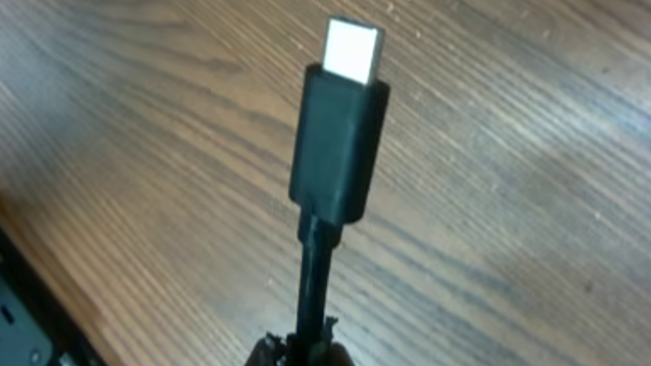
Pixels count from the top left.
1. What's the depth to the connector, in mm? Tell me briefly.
About 83 mm from the camera.
